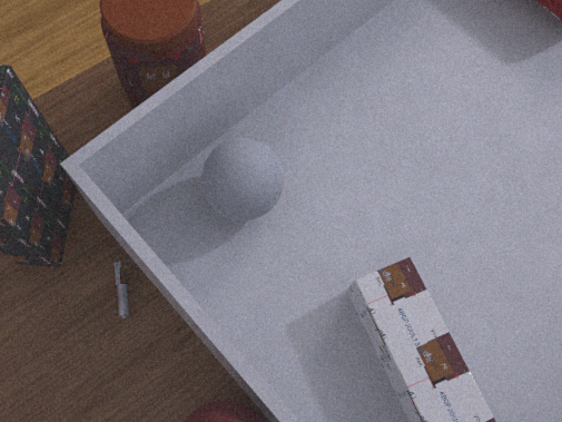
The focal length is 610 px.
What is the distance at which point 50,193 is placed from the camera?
453mm

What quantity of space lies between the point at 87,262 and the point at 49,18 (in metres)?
0.59

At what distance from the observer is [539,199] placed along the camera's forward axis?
1.754ft

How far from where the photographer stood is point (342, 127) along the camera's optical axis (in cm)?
54.7

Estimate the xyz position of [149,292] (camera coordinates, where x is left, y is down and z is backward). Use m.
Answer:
(0.107, 0.066, -0.490)

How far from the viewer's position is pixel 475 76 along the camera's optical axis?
57.2cm

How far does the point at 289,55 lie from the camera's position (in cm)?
51.2

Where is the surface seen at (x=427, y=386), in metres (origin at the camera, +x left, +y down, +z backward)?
(-0.104, 0.124, -0.439)

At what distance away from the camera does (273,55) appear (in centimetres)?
48.7

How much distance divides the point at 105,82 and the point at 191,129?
0.12 meters

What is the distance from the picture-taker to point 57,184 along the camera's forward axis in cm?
46.7

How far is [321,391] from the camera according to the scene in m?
0.47

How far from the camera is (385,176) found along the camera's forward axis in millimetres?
533

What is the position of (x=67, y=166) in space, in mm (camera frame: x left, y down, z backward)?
(141, -29, -394)

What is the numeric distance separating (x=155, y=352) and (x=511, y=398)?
27.7cm

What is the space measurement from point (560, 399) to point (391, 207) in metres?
0.20
